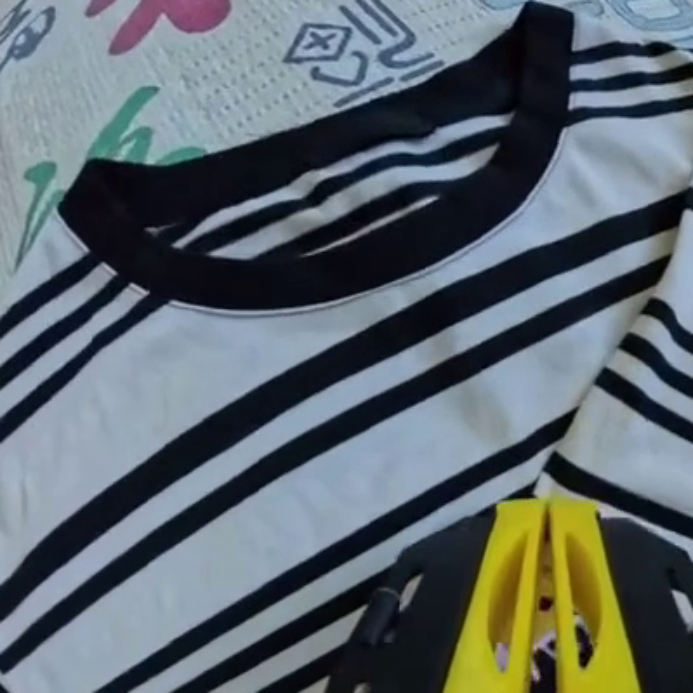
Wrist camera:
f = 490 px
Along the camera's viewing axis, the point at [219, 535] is 14.9 centimeters out.
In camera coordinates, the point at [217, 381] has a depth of 16.1 centimeters.
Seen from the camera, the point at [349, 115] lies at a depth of 18.4 centimeters.
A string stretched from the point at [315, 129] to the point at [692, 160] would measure 14.6 centimeters.
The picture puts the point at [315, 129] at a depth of 18.4 centimeters.
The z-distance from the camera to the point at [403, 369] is 15.4 centimeters.
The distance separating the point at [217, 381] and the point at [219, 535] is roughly 4.7 centimeters.
